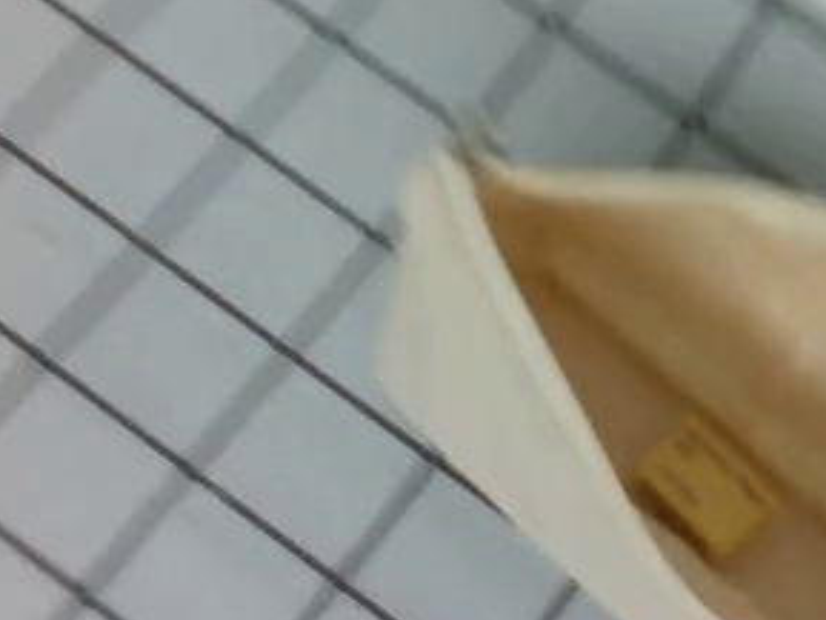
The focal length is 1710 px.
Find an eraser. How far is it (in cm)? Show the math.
Pixel: (704, 492)
Edges: (656, 446), (752, 536)
Size in pixels = sqrt((752 - 656)^2 + (536 - 446)^2) = 132 px
True size ≈ 3.5 cm
Depth = focal length * true size / size in pixels = 1710 * 3.5 / 132 = 45.3 cm
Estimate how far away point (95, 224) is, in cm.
50.2
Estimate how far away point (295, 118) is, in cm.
51.7
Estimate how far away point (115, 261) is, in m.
0.50
